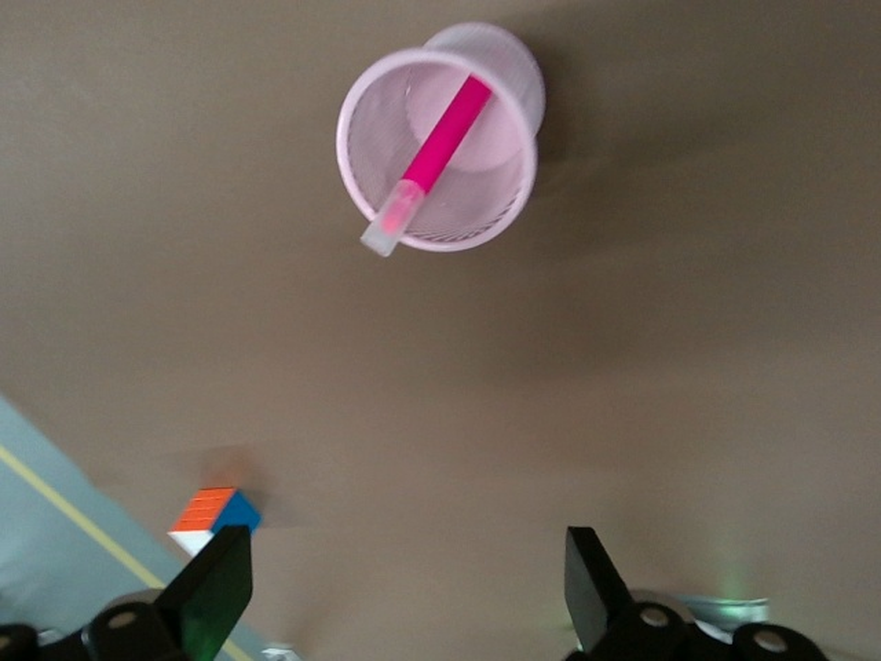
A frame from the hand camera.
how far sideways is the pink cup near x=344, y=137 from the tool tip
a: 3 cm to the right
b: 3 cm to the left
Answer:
b: 3 cm to the left
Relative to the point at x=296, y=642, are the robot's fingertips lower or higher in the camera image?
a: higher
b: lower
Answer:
a: higher
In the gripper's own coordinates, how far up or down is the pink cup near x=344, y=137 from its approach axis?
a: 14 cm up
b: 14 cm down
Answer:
a: 14 cm up
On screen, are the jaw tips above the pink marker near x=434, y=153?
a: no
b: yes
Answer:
a: no
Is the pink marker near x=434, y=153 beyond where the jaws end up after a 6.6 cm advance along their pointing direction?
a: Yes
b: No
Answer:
a: Yes
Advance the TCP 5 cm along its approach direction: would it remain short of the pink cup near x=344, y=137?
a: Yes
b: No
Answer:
a: Yes
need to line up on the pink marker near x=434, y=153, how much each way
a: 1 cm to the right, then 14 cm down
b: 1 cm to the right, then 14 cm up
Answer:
b: 1 cm to the right, then 14 cm up
